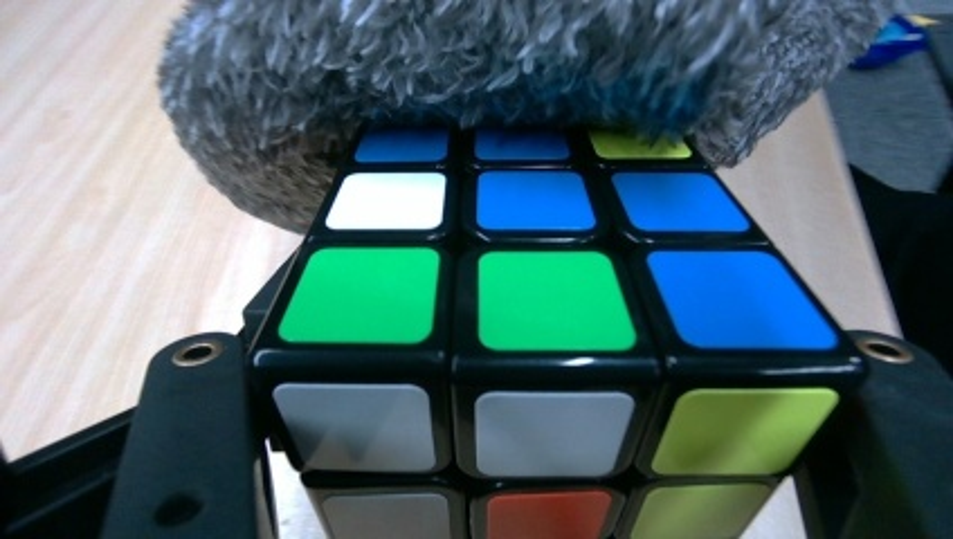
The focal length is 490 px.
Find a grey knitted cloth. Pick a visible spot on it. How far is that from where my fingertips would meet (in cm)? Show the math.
Where the fingertips would meet: at (520, 297), depth ≈ 11.2 cm
Grey knitted cloth: at (282, 70), depth ≈ 8.4 cm
Forward = object depth - fingertip depth = 8.4 - 11.2 = -2.8 cm
Right of the fingertips ≈ -4.4 cm
Down from the fingertips ≈ -4.1 cm
Straight-line distance = √(forward² + right² + down²) = √((-2.8)² + (-4.4)² + (-4.1)²) = 6.6 cm
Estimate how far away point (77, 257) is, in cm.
23.2
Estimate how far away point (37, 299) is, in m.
0.222
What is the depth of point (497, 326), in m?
0.063
